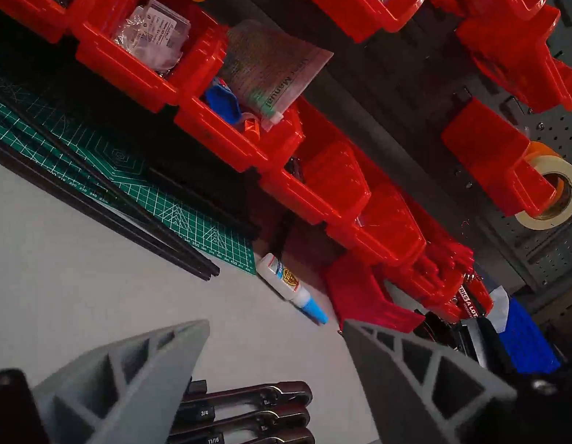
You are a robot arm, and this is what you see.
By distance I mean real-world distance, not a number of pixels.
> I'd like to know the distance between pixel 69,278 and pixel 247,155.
My estimate is 17.9 centimetres.
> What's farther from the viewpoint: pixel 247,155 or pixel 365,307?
It's pixel 365,307.
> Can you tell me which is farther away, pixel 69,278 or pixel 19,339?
Pixel 69,278 is farther.
